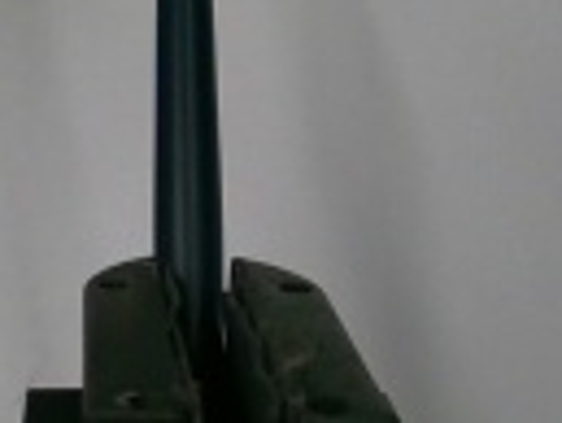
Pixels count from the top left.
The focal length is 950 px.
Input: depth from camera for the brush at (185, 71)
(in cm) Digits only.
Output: 10
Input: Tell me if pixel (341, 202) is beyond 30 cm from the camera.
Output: No
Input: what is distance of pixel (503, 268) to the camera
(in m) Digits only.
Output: 0.20
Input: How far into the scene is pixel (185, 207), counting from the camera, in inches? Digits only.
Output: 4
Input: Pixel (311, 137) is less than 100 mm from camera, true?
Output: No
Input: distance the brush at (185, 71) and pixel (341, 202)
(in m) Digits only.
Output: 0.11
